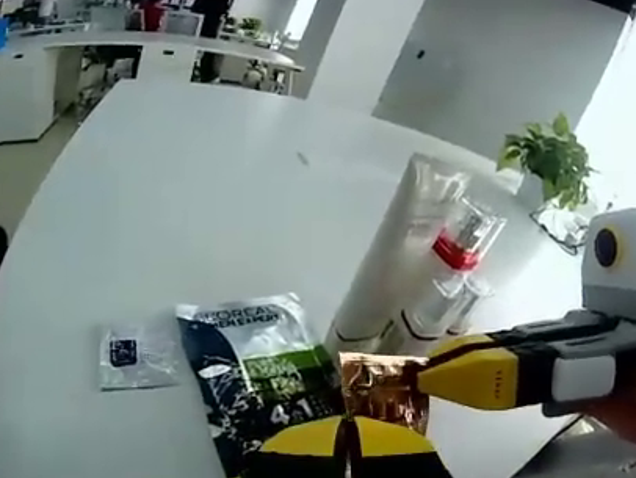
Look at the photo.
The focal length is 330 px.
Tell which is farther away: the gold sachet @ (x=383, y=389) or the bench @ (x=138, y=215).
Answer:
The bench is more distant.
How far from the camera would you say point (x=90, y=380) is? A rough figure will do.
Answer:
The depth is 18cm.
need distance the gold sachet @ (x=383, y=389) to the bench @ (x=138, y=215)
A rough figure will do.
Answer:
34cm
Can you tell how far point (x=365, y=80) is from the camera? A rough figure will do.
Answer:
Approximately 268cm.
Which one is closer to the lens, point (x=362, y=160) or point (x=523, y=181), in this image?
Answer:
Point (x=362, y=160) is closer to the camera.
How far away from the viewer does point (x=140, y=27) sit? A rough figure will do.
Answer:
Approximately 274cm.
